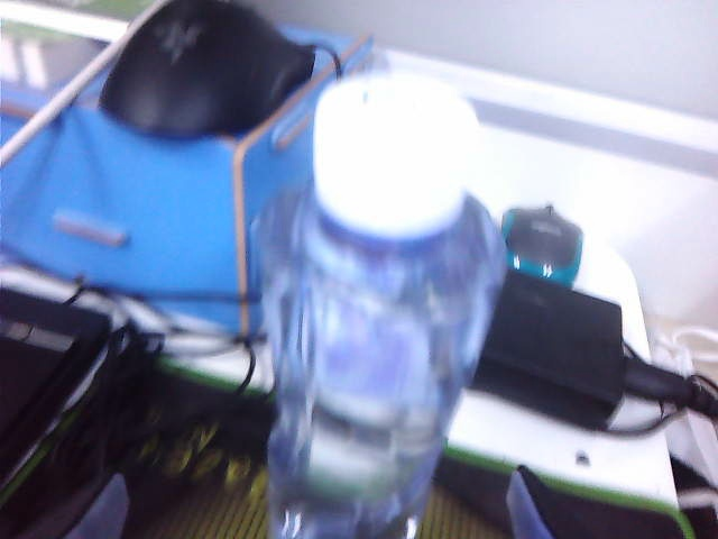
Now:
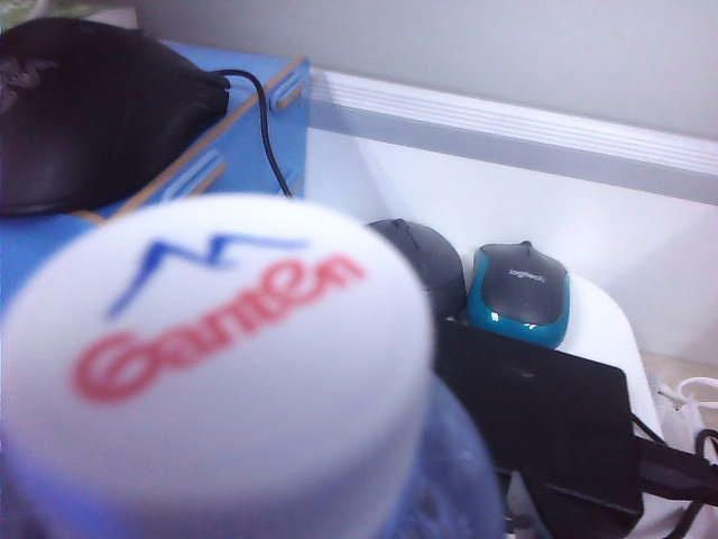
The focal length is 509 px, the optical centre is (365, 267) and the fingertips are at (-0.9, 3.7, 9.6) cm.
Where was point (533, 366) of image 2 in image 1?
[545, 296]
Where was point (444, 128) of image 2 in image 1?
[483, 102]
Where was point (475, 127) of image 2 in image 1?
[510, 103]
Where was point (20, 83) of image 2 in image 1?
[184, 41]
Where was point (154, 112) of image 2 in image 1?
[266, 71]
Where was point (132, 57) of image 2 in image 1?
[251, 29]
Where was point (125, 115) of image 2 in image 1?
[249, 71]
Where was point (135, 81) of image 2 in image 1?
[254, 46]
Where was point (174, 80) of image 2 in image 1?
[279, 48]
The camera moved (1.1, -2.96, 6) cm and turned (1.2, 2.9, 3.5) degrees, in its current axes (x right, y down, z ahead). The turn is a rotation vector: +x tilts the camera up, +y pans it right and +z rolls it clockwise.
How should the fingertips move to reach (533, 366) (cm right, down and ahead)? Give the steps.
Match in image 1: (545, 296)
Lens distortion: small
Corrected for the turn = (545, 296) rotated by (-1.2, -2.9, -3.5) degrees = (518, 296)
Parallax in y = 296 − 366 = -70 px
Pixels from centre = 296 − 267 = 29 px
Depth = (focal length × move down − pixels from centre × move ahead) ÷ parallax = (509 × (-2.96) − 29 × 6) ÷ (-70) = (-1506.64 − 174) ÷ (-70) = -1680.64 ÷ (-70) = 24.0 cm
Right of the camera = (x − centre x) × depth ÷ focal length = (533 − 365) × 24.0 ÷ 509 = 7.9 cm
Down from the camera = (y − centre y) × depth ÷ focal length = (366 − 267) × 24.0 ÷ 509 = 4.7 cm
From the fingertips = (right, down, depth) − fingertips = (7.9, 4.7, 24.0) − (-0.9, 3.7, 9.6) = (8.8, 1.0, 14.4) cm
Between the fingers? no
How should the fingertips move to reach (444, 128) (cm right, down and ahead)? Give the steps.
Match in image 1: (483, 102)
Lens distortion: small, but the point shifts too little to triangulate reliably
Estimated depth ≈ 32.3 cm
Right of the camera = (x − centre x) × depth ÷ focal length = (444 − 365) × 32.3 ÷ 509 = 5.0 cm
Down from the camera = (y − centre y) × depth ÷ focal length = (128 − 267) × 32.3 ÷ 509 = -8.8 cm
From the fingertips = (right, down, depth) − fingertips = (5.0, -8.8, 32.3) − (-0.9, 3.7, 9.6) = (5.9, -12.5, 22.7) cm
Between the fingers? no
